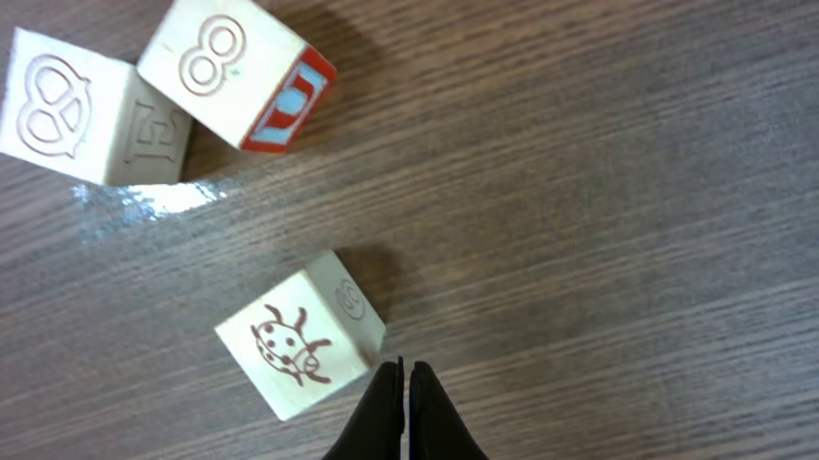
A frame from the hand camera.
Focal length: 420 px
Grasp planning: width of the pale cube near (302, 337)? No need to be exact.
4cm
